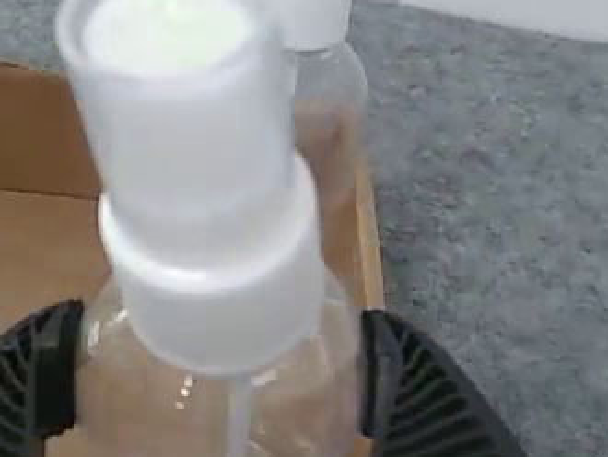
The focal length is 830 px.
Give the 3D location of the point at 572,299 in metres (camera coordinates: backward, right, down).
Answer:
(-0.342, 0.104, 0.027)

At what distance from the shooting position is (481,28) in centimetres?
45.0

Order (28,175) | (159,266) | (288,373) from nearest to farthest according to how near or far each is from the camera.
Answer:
(159,266), (288,373), (28,175)

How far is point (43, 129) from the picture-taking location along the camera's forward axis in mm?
287

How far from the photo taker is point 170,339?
10.4cm

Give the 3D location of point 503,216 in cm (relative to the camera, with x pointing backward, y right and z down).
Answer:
(-36.5, 8.5, -0.6)

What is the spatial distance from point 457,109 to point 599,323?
0.120 meters

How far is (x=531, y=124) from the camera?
40.3 centimetres

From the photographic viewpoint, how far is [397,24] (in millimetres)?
441

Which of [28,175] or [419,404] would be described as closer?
[419,404]

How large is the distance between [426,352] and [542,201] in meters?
0.269

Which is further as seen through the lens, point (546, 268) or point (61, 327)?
point (546, 268)

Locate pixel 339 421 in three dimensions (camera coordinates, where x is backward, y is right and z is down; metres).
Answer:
(-0.123, 0.005, 0.027)

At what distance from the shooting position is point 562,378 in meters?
0.316

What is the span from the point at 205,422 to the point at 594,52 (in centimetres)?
38.6

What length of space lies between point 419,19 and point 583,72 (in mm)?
87

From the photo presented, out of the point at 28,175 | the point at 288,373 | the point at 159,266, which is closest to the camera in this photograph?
the point at 159,266

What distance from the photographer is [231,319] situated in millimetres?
100

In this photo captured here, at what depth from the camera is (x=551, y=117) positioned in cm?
40.8

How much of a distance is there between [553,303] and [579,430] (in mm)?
54

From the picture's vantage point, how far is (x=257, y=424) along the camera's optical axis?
11.9 centimetres
